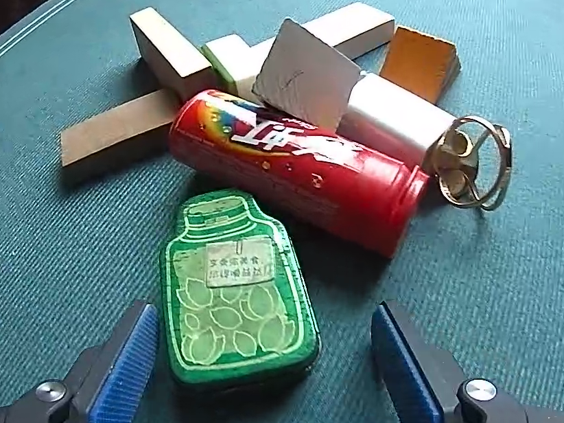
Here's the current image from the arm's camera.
> If you flipped this picture across its horizontal axis, on which side of the orange-brown wedge would the white card seen at (307, 73) be: left or right?
Options: left | right
left
> Making a two-panel strip of the orange-brown wedge and the white card seen at (307, 73) arranged as they are in the photo, which panel goes on the left, the orange-brown wedge or the white card seen at (307, 73)?
Options: the orange-brown wedge | the white card
the white card
> Does the flat brown board seen at (114, 135) appear somewhere other than left of the photo's centre?
Options: no | yes
no
